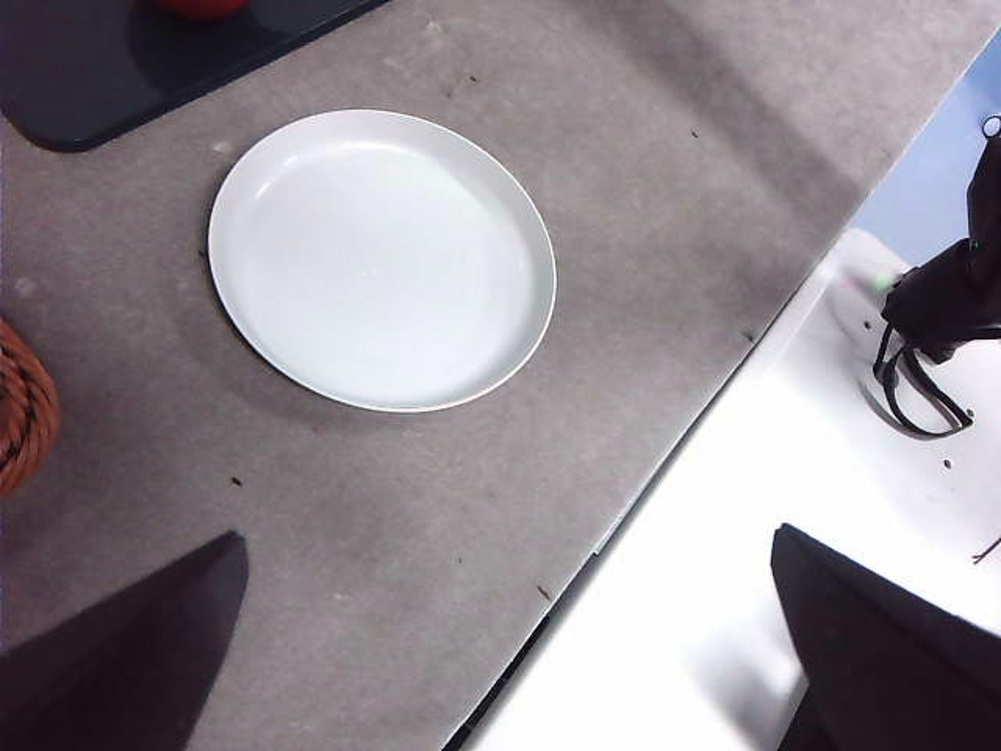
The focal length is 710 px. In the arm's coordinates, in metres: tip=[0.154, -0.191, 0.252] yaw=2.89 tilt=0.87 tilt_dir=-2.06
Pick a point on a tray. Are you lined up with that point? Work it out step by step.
Tray: at (94, 80)
Where the gripper would land, going straight down: (382, 674)
Error right in the picture ~ -0.180 m
Error up in the picture ~ 0.292 m
Picture right, in the arm's axes = (cos(yaw), sin(yaw)) = (cos(2.89), sin(2.89)) = (-0.969, 0.249)
Picture up, in the arm's axes = (-sin(yaw), cos(yaw)) = (-0.249, -0.969)
Move = error right * picture right + error up * picture up = -0.180 * (-0.969, 0.249) + 0.292 * (-0.249, -0.969) = (0.102, -0.328) m
New position = tip + move = (0.154, -0.191) + (0.102, -0.328) = (0.256, -0.519) m
Distance to move = sqrt(0.102**2 + (-0.328)**2) = 0.343 m
Lined up (within 0.02 m)? 0.343 >= 0.02, so no
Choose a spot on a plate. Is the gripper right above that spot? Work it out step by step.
Plate: at (383, 258)
Where the gripper would land, going straight down: (382, 674)
Error right in the picture ~ -0.018 m
Error up in the picture ~ 0.214 m
Picture right, in the arm's axes = (cos(yaw), sin(yaw)) = (cos(2.89), sin(2.89)) = (-0.969, 0.249)
Picture up, in the arm's axes = (-sin(yaw), cos(yaw)) = (-0.249, -0.969)
Move = error right * picture right + error up * picture up = -0.018 * (-0.969, 0.249) + 0.214 * (-0.249, -0.969) = (-0.036, -0.212) m
New position = tip + move = (0.154, -0.191) + (-0.036, -0.212) = (0.118, -0.403) m
Distance to move = sqrt((-0.036)**2 + (-0.212)**2) = 0.215 m
Lined up (within 0.02 m)? 0.215 >= 0.02, so no
